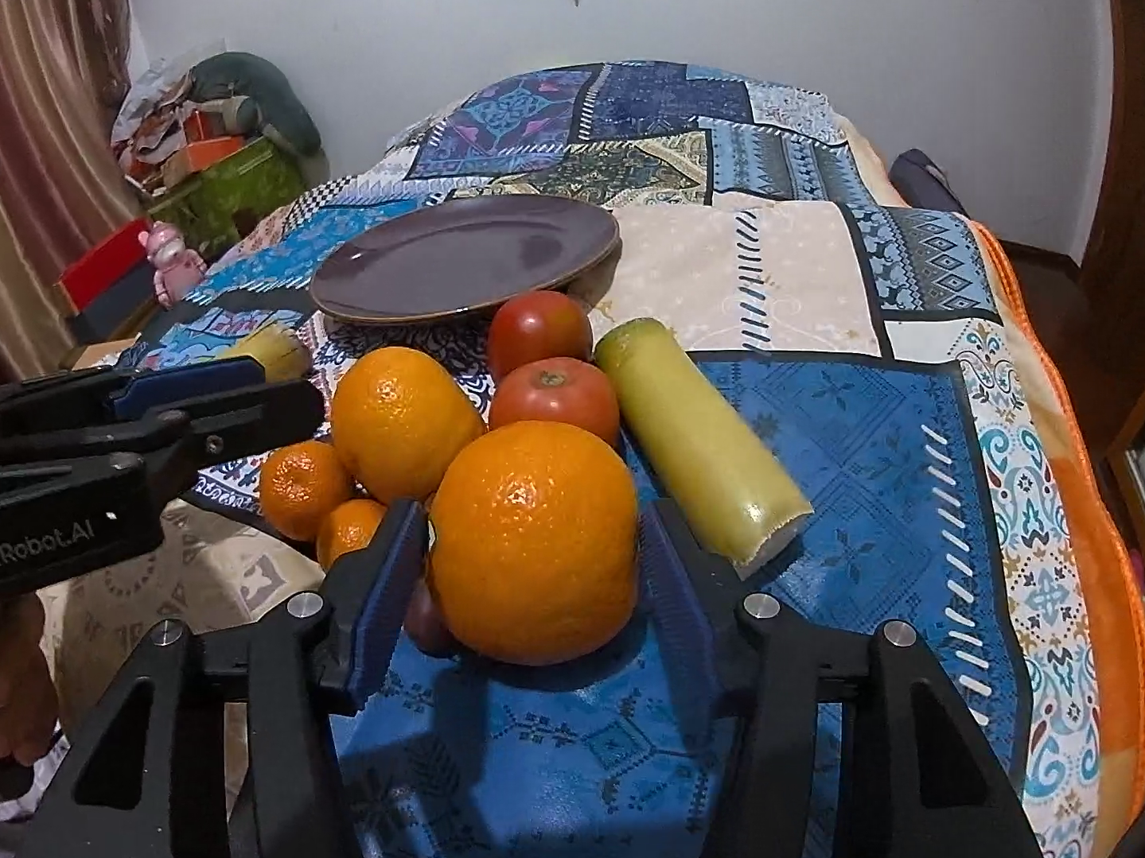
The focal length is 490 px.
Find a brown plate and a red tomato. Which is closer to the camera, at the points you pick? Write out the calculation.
Brown plate: pixel (452, 258), depth ≈ 31.5 cm
Red tomato: pixel (535, 326), depth ≈ 19.6 cm
Depths: 19.6 < 31.5
Answer: red tomato
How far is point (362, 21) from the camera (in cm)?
117.9
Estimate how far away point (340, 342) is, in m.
0.268
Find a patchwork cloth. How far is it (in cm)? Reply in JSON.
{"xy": [845, 319], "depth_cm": 20.5}
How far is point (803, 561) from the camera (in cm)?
13.8
